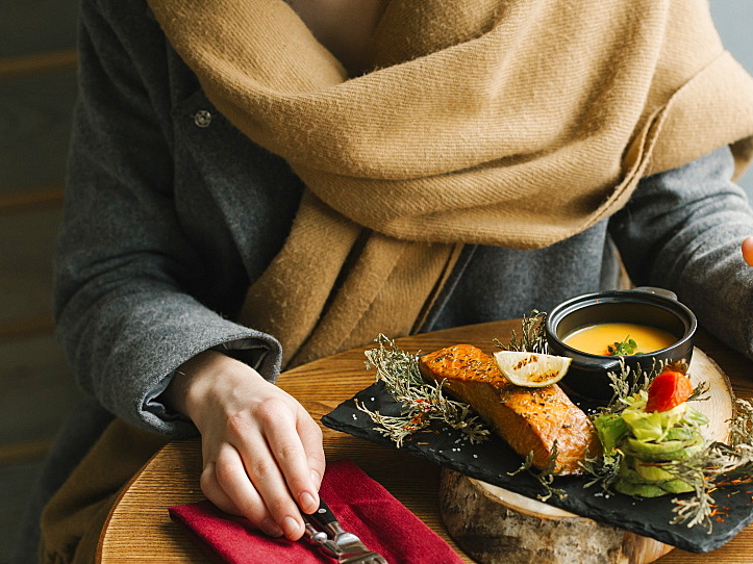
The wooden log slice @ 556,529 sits 797 mm from the camera.
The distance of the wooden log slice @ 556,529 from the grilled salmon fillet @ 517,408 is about 82 mm.
